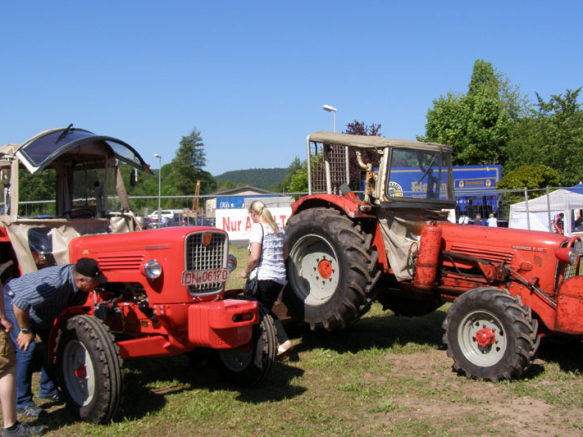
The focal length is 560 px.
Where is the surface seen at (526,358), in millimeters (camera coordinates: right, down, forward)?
(2030, 1214, 4827)

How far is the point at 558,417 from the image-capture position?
4.20 m

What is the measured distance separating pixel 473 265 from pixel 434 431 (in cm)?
236

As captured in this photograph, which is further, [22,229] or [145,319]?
[22,229]

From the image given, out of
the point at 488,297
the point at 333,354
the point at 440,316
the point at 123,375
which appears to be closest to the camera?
the point at 123,375

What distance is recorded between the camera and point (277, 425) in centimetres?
408

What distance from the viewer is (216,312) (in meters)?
4.11

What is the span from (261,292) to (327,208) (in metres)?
1.48

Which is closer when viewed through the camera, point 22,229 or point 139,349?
point 139,349

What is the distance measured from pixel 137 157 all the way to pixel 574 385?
5.25 m

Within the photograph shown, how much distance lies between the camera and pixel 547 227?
14.1 metres

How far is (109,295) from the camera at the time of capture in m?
4.90

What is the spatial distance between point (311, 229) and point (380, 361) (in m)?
1.64

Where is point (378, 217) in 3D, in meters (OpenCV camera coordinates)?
(0.99, -0.01, 6.32)

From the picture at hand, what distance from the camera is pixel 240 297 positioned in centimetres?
499

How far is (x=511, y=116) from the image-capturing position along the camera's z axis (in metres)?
47.2

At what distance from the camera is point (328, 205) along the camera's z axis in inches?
264

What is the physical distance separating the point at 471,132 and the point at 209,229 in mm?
31644

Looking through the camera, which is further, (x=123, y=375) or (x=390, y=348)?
(x=390, y=348)

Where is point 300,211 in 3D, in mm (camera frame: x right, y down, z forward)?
(113, -92, 6955)

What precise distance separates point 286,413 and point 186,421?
772 mm

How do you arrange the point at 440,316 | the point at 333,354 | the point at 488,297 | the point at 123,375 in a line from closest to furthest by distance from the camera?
the point at 123,375 → the point at 488,297 → the point at 333,354 → the point at 440,316

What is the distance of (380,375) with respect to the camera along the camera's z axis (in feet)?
17.7
